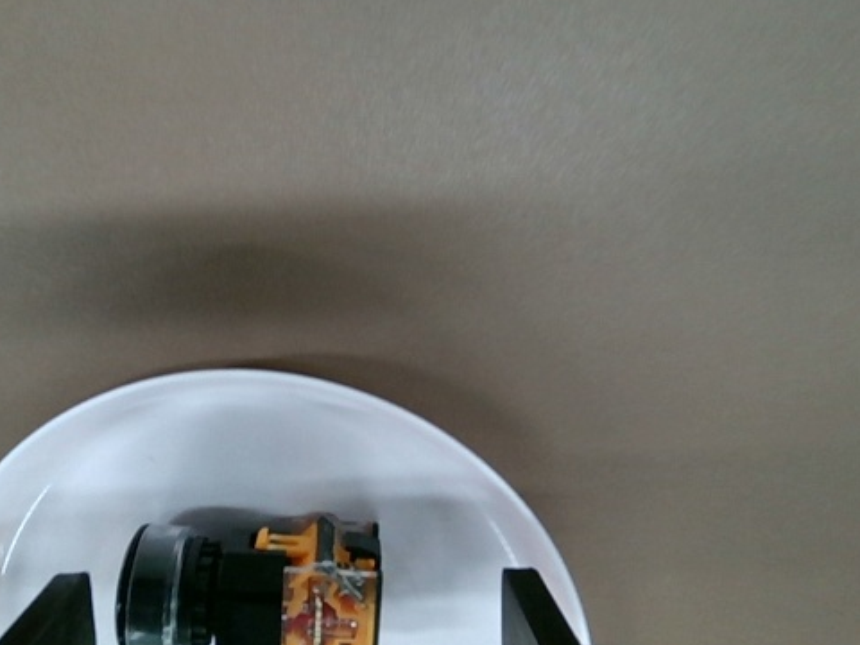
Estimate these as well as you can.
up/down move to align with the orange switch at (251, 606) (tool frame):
down: 13 millimeters
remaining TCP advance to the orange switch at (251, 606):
13 millimeters
